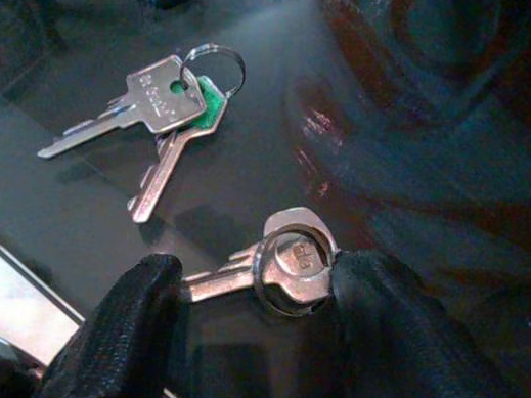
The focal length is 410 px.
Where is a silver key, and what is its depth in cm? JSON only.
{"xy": [150, 103], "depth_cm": 11.9}
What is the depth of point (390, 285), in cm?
8.0
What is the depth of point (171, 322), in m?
0.096
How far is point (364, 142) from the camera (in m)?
0.131
